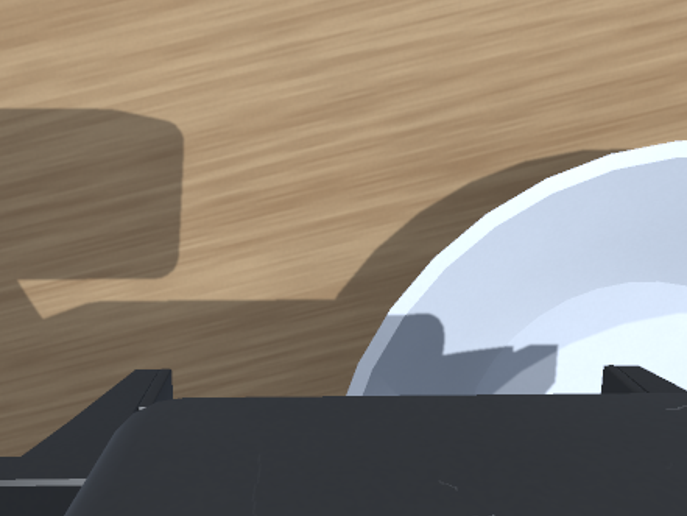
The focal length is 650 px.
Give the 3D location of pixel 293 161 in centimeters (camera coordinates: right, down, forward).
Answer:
(-1.1, -2.0, 13.7)

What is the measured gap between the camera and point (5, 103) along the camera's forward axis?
0.429 ft

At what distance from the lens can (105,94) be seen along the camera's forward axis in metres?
0.132

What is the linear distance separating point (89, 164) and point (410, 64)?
0.229 feet

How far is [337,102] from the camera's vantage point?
0.443ft

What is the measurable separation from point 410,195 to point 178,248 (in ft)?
0.168

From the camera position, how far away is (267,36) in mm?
131

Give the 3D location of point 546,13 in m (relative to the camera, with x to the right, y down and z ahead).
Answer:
(0.042, -0.050, 0.134)

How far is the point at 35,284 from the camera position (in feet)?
0.457

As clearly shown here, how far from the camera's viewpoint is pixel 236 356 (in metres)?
0.146

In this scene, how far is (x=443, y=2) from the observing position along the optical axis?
0.434 ft

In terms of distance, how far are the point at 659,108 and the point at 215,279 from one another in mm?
102

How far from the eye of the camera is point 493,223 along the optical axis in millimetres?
120

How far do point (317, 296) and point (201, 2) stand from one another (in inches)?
2.58
